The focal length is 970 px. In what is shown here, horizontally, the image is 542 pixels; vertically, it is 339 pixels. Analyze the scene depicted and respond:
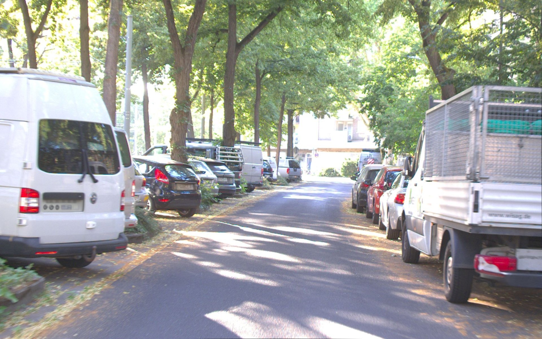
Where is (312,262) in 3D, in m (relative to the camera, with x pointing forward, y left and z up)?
(14.81, -0.66, -1.46)

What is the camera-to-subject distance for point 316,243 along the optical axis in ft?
59.0

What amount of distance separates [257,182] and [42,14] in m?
13.5

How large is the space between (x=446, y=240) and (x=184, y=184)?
12.4 m

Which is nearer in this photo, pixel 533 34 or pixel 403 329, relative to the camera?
pixel 403 329

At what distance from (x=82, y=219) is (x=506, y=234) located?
5.03m

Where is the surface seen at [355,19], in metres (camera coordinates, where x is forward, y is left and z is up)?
(38.96, -3.49, 5.85)

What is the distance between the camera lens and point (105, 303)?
32.6 feet

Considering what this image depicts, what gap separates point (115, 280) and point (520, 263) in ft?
16.7

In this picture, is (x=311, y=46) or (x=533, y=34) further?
(x=311, y=46)

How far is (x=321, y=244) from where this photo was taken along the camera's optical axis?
17784 mm

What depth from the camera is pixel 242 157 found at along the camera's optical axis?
36.0 meters

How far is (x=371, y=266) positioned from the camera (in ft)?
46.7

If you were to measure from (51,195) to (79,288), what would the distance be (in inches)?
43.7

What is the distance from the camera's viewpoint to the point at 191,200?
23.7 m

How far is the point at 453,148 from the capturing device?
10.9 meters

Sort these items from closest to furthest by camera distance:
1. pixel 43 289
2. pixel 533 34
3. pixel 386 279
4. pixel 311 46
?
pixel 43 289 → pixel 386 279 → pixel 533 34 → pixel 311 46

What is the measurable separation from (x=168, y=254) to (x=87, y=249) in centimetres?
378

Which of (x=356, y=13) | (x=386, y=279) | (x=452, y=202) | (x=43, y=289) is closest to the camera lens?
(x=43, y=289)

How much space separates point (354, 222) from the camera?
24.3 m

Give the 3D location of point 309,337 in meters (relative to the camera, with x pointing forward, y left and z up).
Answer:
(8.35, -0.35, -1.47)

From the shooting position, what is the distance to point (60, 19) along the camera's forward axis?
32.6 m
